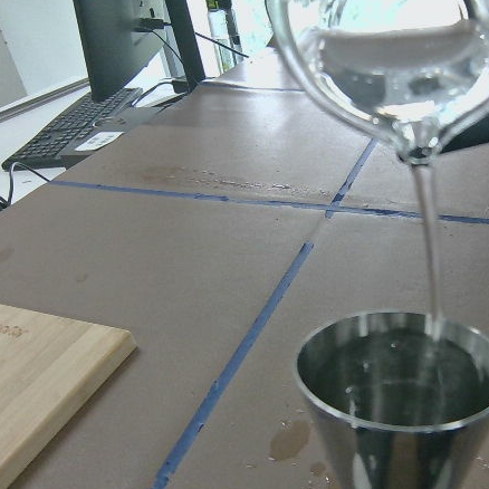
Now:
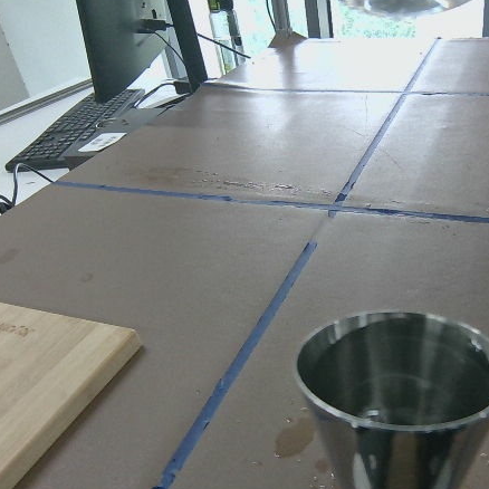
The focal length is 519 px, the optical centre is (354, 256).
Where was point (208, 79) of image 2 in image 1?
[206, 78]
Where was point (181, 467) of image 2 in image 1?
[174, 470]
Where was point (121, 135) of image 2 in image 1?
[118, 134]
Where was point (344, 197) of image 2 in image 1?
[341, 197]
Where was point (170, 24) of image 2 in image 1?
[168, 22]
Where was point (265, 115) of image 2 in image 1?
[262, 114]
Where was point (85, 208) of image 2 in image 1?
[81, 207]
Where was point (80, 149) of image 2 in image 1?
[77, 148]
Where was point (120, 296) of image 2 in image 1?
[114, 296]
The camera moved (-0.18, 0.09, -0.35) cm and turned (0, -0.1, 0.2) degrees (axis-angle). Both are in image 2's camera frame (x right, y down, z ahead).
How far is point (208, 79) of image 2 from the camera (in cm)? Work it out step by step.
Match in image 1: (206, 78)
Lens distortion: small
Without the rotation = (206, 78) rotated by (0, 0.1, -0.2) degrees = (206, 79)
Disparity in x = 206 − 208 = -2 px, too small to triangulate
Estimated depth ≈ 108.0 cm
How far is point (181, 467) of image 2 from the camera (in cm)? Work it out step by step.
Match in image 1: (174, 470)
Lens distortion: small
Without the rotation = (174, 470) rotated by (0, 0.1, -0.2) degrees = (176, 470)
Disparity in x = 176 − 181 = -5 px, too small to triangulate
Estimated depth ≈ 32.6 cm
